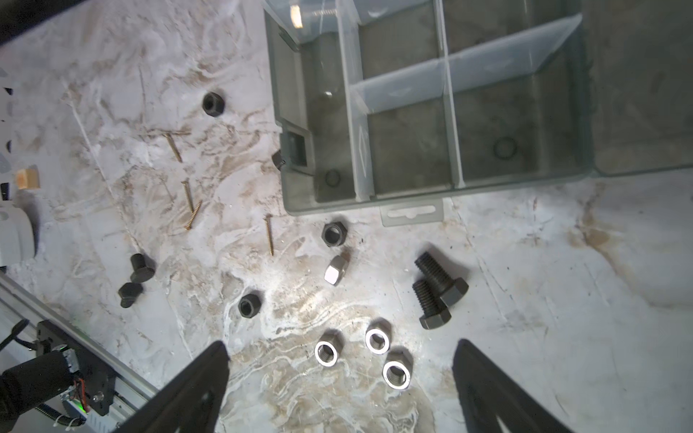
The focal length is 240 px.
Prompt: Based on this photo, does the end effector appear left of the translucent smoky-grey plastic organiser box located at (431, 98)?
[a] Yes
[b] No
Response: [a]

Prompt: Approaching the translucent smoky-grey plastic organiser box located at (431, 98): gripper down or up in the image?
[a] up
[b] down
Response: [a]

Prompt: Holding the gripper in place, would the silver nut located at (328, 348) need a rightward shift to come in line with it?
[a] Yes
[b] No
Response: [a]

Prompt: Using the silver nut as the anchor, which vertical direction in the image is the translucent smoky-grey plastic organiser box located at (431, 98)? Select up or down.
[a] up
[b] down
Response: [a]

